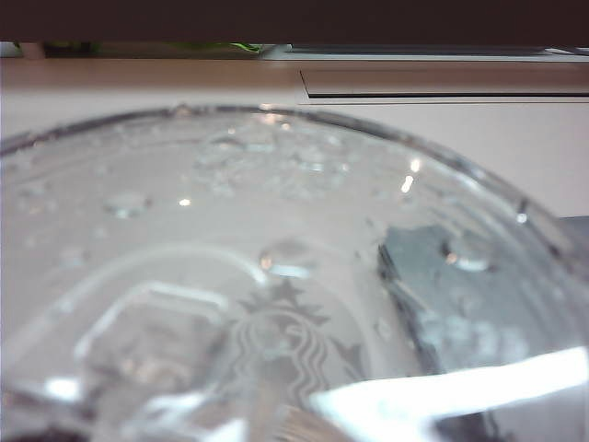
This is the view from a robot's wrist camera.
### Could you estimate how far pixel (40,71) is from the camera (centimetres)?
approximately 45.4 cm

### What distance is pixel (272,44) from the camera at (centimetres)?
approximately 52.5 cm

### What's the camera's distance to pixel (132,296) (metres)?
approximately 0.201 m

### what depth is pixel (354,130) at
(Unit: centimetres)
approximately 36.8 cm

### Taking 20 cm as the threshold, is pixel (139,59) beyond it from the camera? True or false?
true

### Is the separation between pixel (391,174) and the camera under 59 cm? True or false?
true

